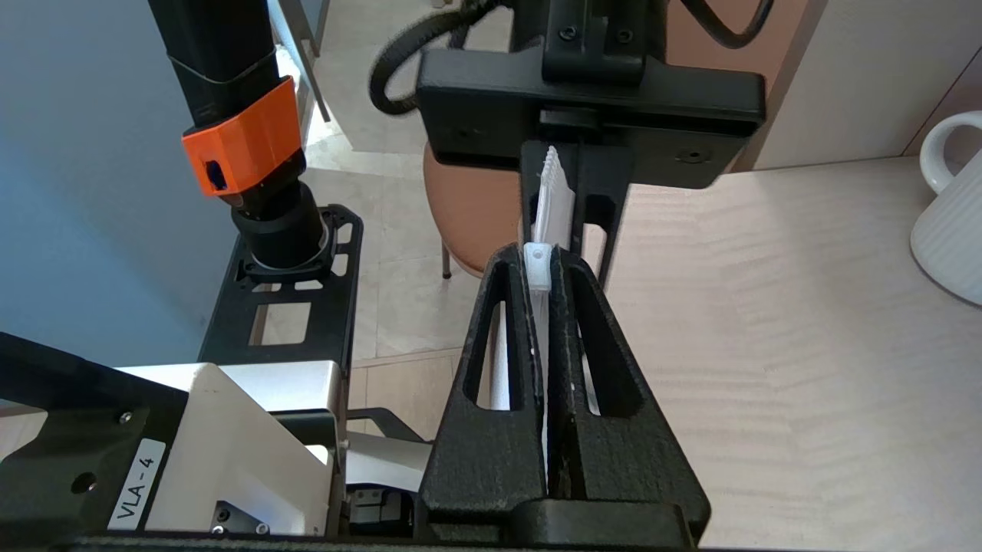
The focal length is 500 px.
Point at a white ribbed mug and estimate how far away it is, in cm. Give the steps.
Location: (950, 230)
Endpoints: (945, 119), (945, 290)
Size in the image = 290 - 119 = 171 px
Real size ≈ 11.9 cm
Distance = focal length · real size / size in the image = 500 · 11.9 / 171 = 34.8 cm
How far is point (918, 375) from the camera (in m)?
0.293
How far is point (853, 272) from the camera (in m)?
0.344
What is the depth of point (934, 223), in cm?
33.1
